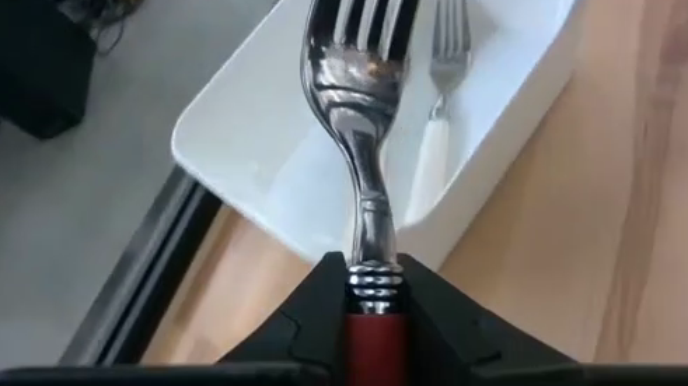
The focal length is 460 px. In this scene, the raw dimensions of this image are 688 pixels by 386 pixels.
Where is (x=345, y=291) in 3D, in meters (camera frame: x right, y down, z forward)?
(0.000, 0.018, 0.084)

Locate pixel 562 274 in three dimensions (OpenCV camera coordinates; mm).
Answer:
(99, 37, 208)

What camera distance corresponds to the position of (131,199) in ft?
5.45

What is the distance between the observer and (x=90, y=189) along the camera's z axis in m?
1.78

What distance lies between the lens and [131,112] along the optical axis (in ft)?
6.30

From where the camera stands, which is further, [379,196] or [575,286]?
[575,286]

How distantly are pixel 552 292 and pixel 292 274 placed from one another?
0.443 ft

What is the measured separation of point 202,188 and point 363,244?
0.23 meters

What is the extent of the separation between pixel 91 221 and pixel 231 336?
1.69 metres

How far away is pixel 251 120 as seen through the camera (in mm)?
266

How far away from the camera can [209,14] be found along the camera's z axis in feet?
6.71

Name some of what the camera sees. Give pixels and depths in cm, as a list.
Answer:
- red-handled fork [362, 133]: 9.8 cm

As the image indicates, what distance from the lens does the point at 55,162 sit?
196.6 centimetres

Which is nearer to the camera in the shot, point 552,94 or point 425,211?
point 425,211

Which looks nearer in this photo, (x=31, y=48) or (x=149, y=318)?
(x=149, y=318)

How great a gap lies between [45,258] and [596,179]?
6.431 ft

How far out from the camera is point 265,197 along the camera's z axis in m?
0.28

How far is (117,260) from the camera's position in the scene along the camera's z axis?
1539 millimetres
